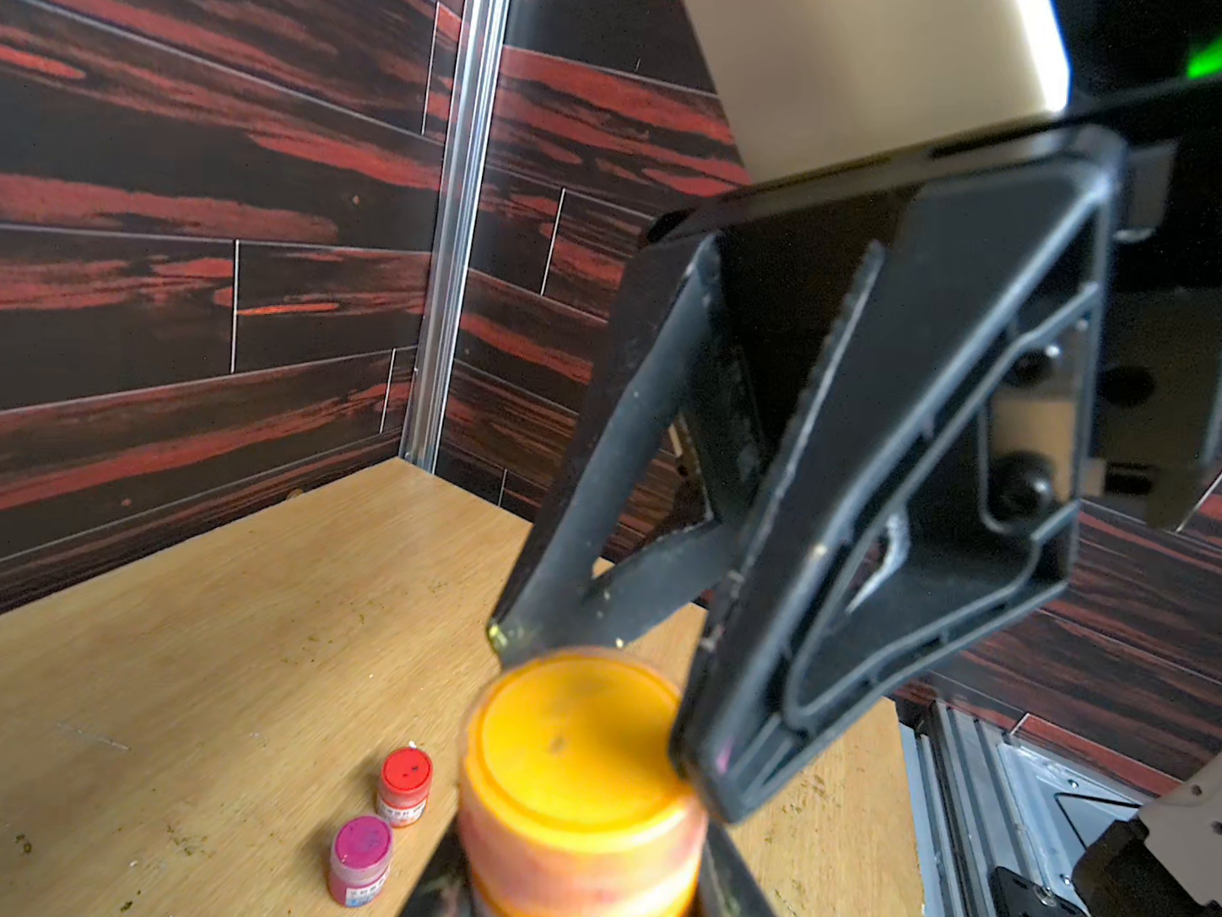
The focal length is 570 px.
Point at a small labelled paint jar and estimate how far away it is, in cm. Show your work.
Location: (578, 809)
Edges: (460, 829), (705, 829)
Apparent size = 705 - 460 = 245 px
True size ≈ 3.0 cm
Distance from the camera = focal length × true size / apparent size = 570 × 3.0 / 245 = 7.0 cm
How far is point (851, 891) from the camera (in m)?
0.423
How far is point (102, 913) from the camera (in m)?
0.287
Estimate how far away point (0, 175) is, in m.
0.325
